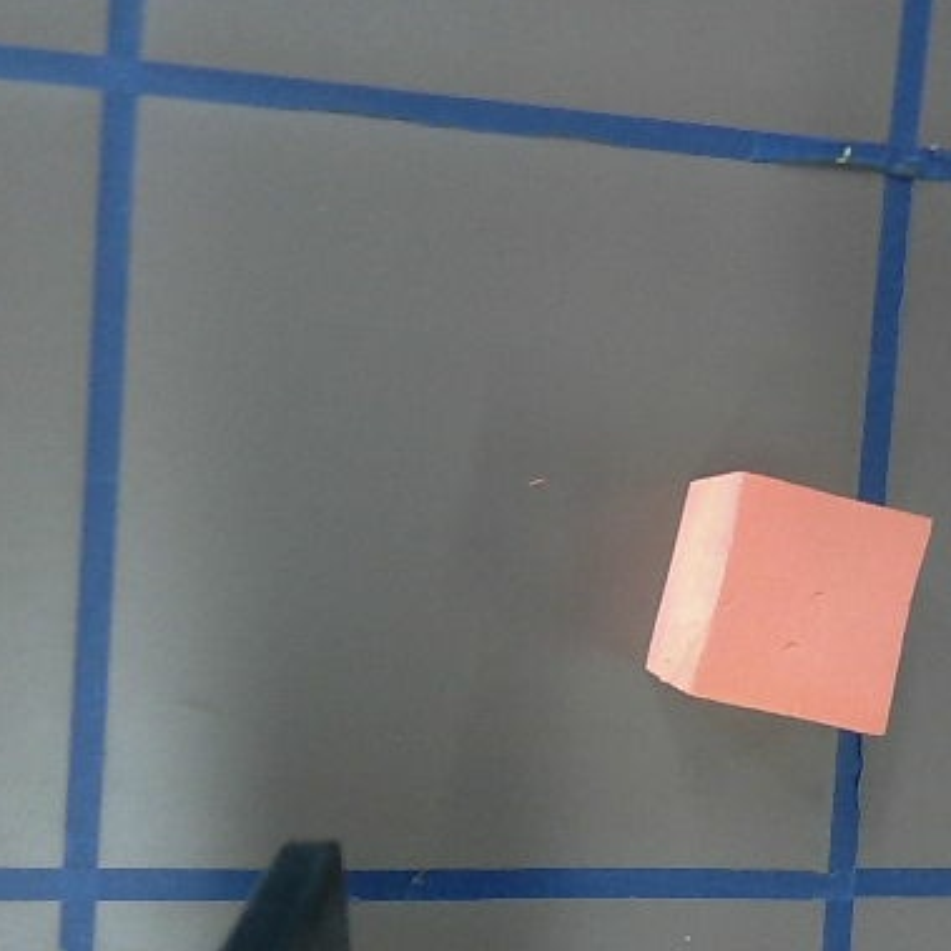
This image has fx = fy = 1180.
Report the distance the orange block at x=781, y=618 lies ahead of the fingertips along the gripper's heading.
0.165 m
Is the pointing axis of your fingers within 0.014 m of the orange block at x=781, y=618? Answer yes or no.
no
